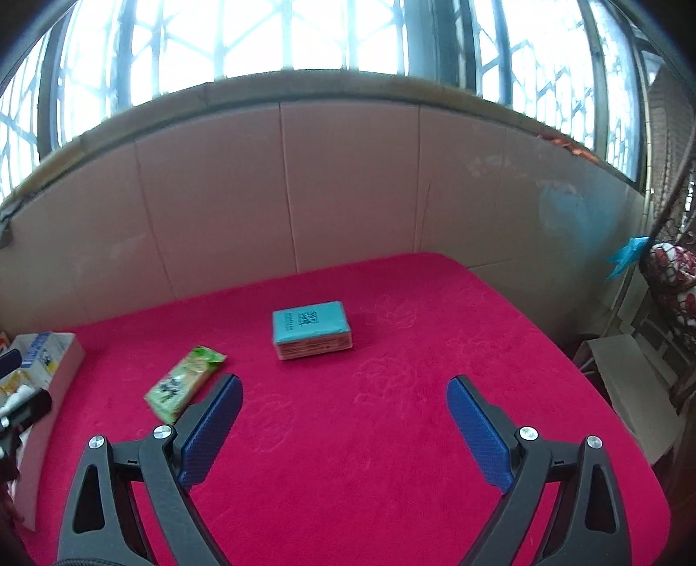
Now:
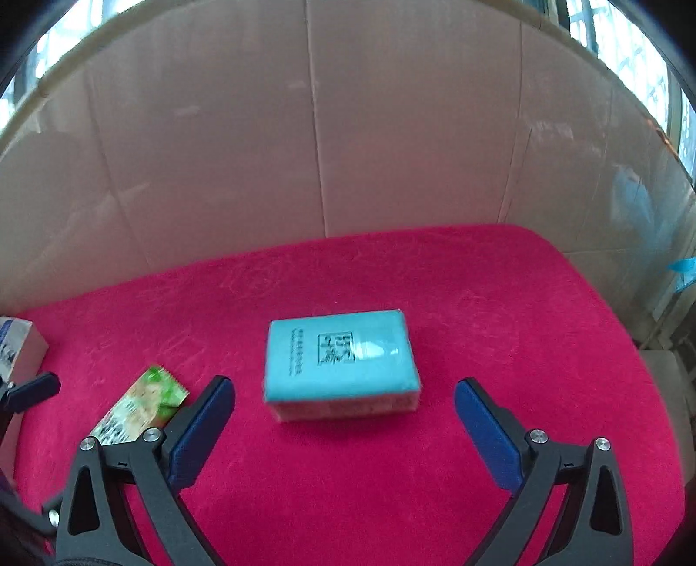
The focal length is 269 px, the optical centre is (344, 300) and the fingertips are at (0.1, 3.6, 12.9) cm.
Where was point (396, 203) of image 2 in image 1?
[340, 246]
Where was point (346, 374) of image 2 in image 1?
[314, 328]
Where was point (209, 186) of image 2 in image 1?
[222, 239]
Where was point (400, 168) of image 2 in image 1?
[342, 223]
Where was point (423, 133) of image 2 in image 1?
[355, 198]
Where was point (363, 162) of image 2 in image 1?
[318, 221]
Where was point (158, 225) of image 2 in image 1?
[186, 264]
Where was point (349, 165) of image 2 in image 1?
[310, 224]
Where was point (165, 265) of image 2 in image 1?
[189, 294]
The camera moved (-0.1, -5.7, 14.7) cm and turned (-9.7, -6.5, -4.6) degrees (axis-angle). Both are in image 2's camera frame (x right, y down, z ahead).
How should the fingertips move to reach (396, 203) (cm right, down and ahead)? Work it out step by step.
In image 1: (340, 246)
Lens distortion: too large to triangulate
Estimated depth ≈ 24.0 cm
Right of the camera ≈ 5.0 cm
Down from the camera ≈ -9.1 cm
From the fingertips = (right, down, depth) - fingertips = (5.0, -9.1, 24.0) - (0.1, 3.6, 12.9) = (4.9, -12.7, 11.1) cm
Is that point where the fingertips would close? no
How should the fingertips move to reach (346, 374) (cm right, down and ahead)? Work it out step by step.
In image 1: (314, 328)
Lens distortion: small
Without the rotation = (314, 328) rotated by (9.7, 6.5, 4.6) degrees = (344, 281)
Shift in y = 281 - 374 = -93 px
Pixels from centre = 281 - 300 = -19 px
Depth = (focal length · move down - pixels from centre · move ahead) / shift = (269 · (-5.7) - (-19) · 14.7) / (-93) = (-1533.3 - (-279.3)) / (-93) = -1254 / (-93) = 13.5 cm
Right of the camera = (x - centre x) · depth / focal length = (346 - 344) · 13.5 / 269 = 0.1 cm
Down from the camera = (y - centre y) · depth / focal length = (374 - 300) · 13.5 / 269 = 3.7 cm
From the fingertips = (right, down, depth) - fingertips = (0.1, 3.7, 13.5) - (0.1, 3.6, 12.9) = (0.0, 0.1, 0.6) cm
Is that point where the fingertips would close? yes
